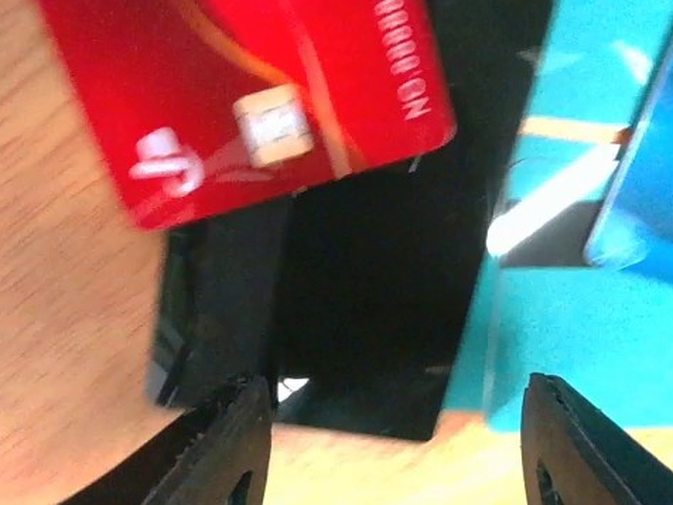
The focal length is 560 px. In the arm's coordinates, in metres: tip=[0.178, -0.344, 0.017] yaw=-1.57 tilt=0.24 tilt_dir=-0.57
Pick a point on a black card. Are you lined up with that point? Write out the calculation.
Black card: at (385, 300)
Going straight down, the gripper lands at: (391, 383)
Gap right in the picture ≈ -0.001 m
Gap up in the picture ≈ 0.017 m
Picture right, in the arm's axes = (cos(yaw), sin(yaw)) = (cos(-1.57), sin(-1.57)) = (0.001, -1.000)
Picture up, in the arm's axes = (-sin(yaw), cos(yaw)) = (1.000, 0.001)
Move = gap right × picture right + gap up × picture up = -0.001 × (0.001, -1.000) + 0.017 × (1.000, 0.001) = (0.017, 0.001) m
Target = tip + move = (0.178, -0.344) + (0.017, 0.001) = (0.195, -0.343) m
Distance to move = √(0.017² + 0.001²) = 0.017 m
Lined up (within 0.02 m)? 0.017 < 0.02, so yes
